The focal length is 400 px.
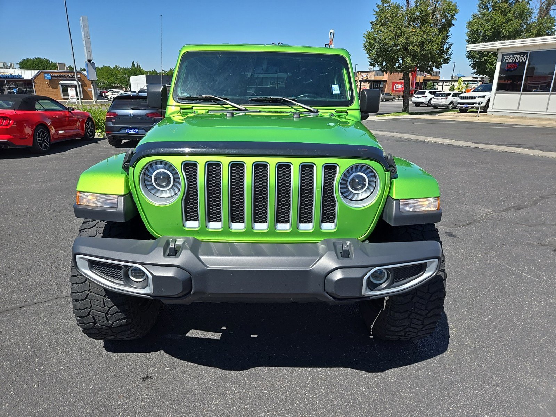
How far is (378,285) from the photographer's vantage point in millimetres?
2074

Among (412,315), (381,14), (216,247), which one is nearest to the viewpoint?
(216,247)

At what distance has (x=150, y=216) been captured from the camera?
2.20 metres

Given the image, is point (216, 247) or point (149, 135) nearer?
point (216, 247)

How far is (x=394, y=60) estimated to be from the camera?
80.4 ft

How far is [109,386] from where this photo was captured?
89.4 inches

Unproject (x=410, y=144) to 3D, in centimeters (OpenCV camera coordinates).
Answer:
(402, -194, 1205)

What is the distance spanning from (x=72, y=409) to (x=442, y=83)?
78.0 m

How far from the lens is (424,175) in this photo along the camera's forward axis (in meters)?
2.41

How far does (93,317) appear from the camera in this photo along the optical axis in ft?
7.81

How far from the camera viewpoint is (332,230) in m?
2.22

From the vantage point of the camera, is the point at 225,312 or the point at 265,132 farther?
the point at 225,312

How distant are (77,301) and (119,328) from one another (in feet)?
0.96

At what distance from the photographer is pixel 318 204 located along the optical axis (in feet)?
7.06

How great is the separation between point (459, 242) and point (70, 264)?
13.3ft

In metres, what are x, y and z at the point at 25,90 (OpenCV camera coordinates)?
(-37.75, -17.67, 59.69)

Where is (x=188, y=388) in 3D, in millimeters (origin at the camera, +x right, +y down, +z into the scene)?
(-509, 1030, 2277)

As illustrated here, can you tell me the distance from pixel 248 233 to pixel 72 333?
154cm

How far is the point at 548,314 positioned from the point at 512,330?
1.47 ft

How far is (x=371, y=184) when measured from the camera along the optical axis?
220 centimetres

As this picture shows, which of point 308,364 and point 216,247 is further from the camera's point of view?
point 308,364

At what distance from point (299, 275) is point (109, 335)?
135 centimetres

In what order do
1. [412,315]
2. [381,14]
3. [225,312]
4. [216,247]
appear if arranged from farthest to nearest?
[381,14]
[225,312]
[412,315]
[216,247]
